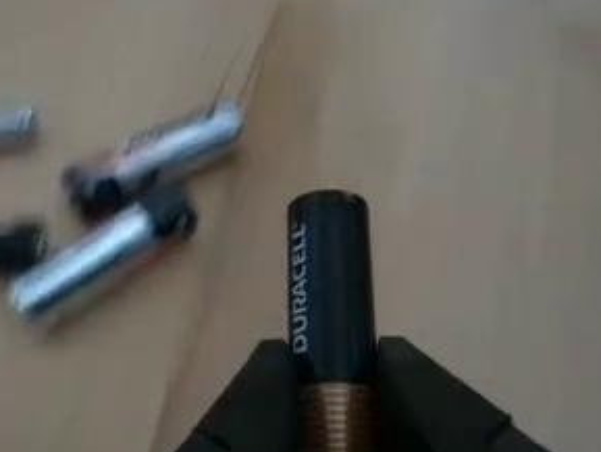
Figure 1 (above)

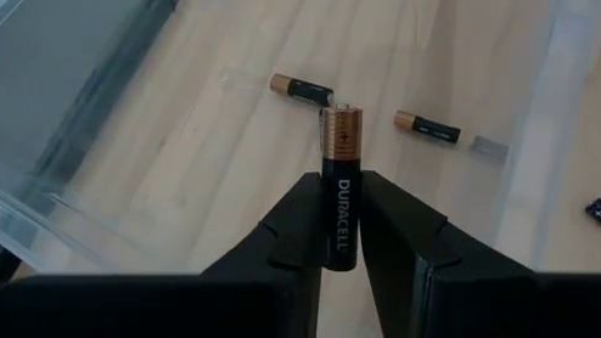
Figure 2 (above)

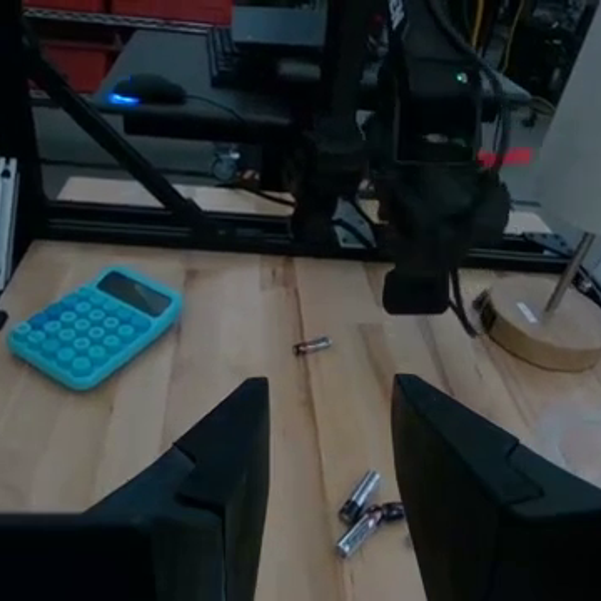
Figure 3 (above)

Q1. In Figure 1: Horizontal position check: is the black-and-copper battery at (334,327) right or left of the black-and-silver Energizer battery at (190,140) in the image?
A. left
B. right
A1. B

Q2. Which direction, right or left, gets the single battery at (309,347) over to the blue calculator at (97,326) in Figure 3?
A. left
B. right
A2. A

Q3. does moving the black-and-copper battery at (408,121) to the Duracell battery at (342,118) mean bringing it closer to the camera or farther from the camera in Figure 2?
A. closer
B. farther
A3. A

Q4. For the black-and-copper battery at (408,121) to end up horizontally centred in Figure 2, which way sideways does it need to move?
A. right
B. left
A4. B

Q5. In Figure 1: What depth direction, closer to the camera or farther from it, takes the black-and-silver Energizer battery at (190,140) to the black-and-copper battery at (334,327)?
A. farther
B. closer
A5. B

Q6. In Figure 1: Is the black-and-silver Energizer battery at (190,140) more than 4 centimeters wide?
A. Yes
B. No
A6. B

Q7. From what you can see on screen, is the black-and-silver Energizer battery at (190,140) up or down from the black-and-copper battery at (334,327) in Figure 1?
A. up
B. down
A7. A

